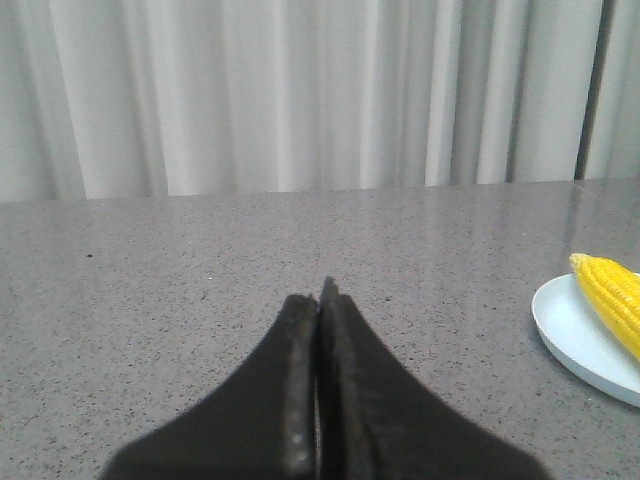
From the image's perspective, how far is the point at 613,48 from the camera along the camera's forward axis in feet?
2.403

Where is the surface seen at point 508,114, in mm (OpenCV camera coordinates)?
(294, -162, 772)

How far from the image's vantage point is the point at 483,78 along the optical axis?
0.754m

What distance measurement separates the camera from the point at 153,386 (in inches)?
14.66

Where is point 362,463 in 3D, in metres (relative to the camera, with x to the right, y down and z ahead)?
(0.005, 0.032, 0.064)

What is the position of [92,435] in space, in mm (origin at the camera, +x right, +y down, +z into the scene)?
(-152, 145, 329)

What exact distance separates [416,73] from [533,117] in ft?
0.670

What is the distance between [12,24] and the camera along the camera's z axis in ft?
2.293

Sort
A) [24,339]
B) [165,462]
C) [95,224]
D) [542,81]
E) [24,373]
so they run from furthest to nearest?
[542,81] > [95,224] > [24,339] > [24,373] > [165,462]

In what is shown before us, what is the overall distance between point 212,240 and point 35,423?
310 mm

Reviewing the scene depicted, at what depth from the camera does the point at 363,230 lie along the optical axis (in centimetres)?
63.8

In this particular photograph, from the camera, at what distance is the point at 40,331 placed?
44.3cm

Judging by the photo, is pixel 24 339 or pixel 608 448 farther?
pixel 24 339

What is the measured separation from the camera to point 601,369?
375 mm

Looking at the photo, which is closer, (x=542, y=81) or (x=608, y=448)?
(x=608, y=448)

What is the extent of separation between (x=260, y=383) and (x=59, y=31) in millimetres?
750

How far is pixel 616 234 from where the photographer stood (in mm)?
610

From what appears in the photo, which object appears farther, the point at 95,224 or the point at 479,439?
the point at 95,224

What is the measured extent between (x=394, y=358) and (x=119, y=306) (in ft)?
1.469

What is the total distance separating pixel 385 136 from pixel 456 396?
49.1cm

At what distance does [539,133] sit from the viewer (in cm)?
79.0

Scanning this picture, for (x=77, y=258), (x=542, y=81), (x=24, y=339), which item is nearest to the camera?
(x=24, y=339)

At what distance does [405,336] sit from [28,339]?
1.077 ft
